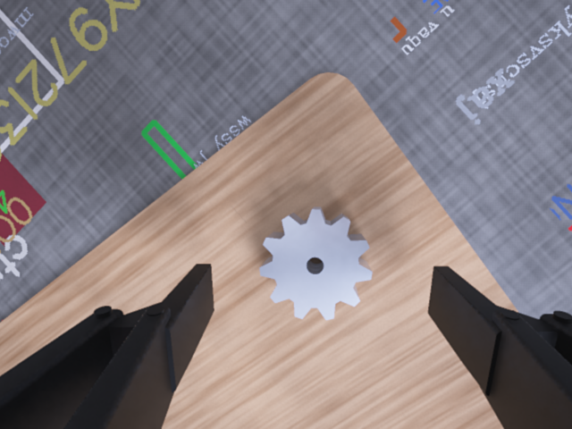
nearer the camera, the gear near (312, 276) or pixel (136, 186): The gear near (312, 276)
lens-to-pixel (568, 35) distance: 145 mm
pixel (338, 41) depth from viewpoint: 158 mm
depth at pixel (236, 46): 165 mm
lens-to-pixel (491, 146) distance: 153 mm
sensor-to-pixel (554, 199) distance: 151 mm
